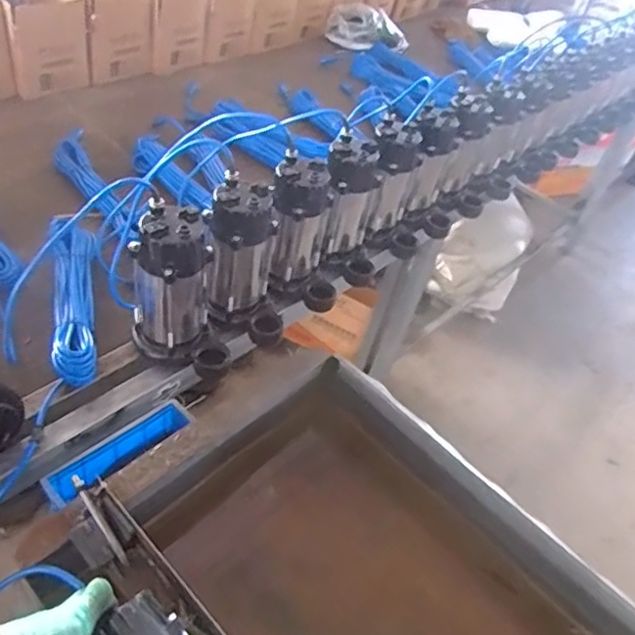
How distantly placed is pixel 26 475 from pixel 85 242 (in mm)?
411

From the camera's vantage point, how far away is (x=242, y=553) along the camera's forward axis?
1015mm

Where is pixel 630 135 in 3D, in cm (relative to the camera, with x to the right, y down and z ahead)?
(126.2, -73.6, 243.9)

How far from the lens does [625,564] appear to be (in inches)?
69.76

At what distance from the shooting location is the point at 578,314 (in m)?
2.412

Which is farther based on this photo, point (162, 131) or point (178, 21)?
point (178, 21)

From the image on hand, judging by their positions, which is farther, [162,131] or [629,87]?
[629,87]

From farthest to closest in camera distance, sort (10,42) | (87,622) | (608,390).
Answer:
(608,390) > (10,42) > (87,622)

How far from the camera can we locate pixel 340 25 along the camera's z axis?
73.25 inches

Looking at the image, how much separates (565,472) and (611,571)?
1.077 ft

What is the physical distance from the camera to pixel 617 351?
2315mm

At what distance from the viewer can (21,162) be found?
1.468 meters

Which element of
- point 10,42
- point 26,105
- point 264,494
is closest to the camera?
point 264,494

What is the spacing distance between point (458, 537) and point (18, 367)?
706 millimetres

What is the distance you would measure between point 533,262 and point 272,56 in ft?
4.662

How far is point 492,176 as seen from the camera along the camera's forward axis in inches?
55.87

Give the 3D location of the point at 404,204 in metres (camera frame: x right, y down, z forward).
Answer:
(0.175, -0.228, 1.203)

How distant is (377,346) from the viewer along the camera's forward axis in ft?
5.529

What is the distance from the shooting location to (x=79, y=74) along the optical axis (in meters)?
1.420

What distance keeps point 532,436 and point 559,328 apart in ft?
1.608

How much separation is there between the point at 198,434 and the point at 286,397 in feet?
0.550

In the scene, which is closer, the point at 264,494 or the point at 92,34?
the point at 264,494

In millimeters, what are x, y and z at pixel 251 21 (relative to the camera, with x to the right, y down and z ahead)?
(-187, -844, 1664)
